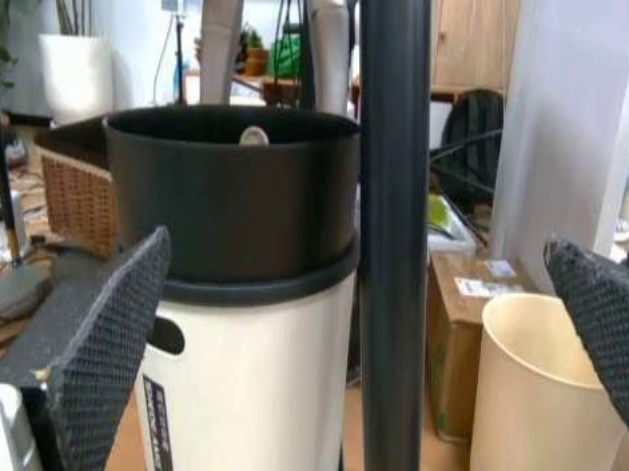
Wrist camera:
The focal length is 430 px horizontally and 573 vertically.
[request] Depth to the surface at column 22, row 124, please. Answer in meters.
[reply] 3.038 meters, roughly.
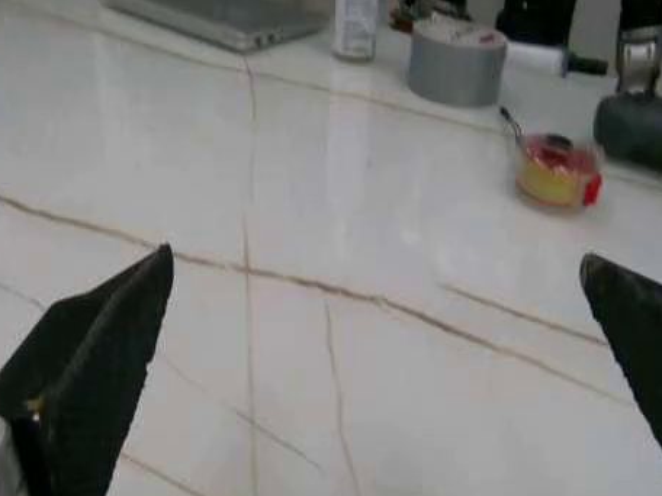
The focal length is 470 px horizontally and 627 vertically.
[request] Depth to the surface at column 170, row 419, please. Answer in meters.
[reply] 0.179 meters, roughly.
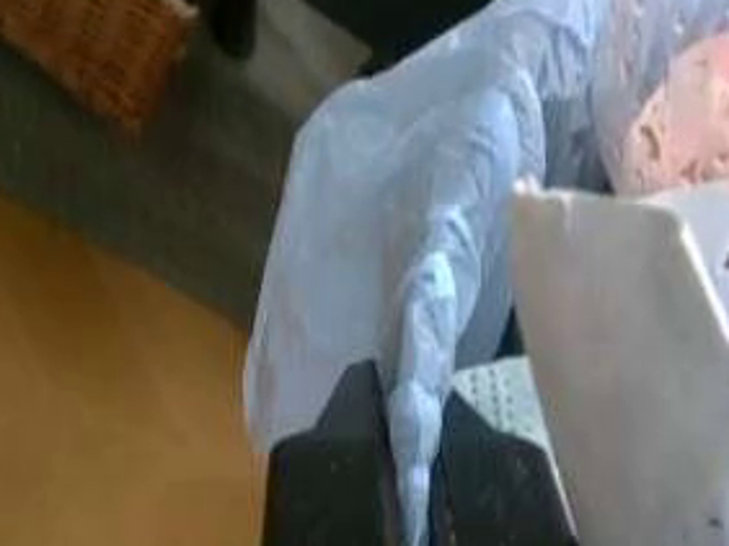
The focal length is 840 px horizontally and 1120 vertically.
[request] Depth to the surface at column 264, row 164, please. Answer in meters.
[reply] 1.209 meters, roughly.
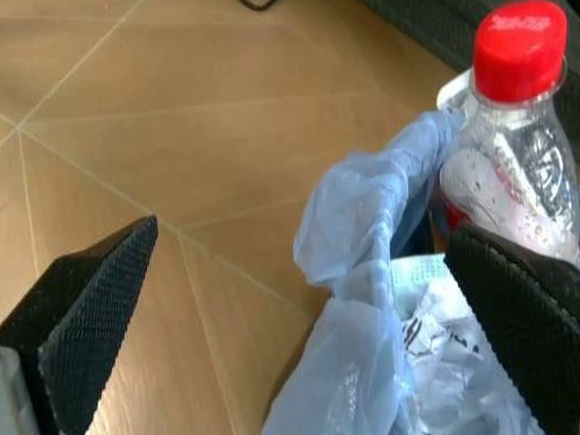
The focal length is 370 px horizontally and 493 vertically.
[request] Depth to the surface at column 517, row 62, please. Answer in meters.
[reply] 0.136 meters, roughly.
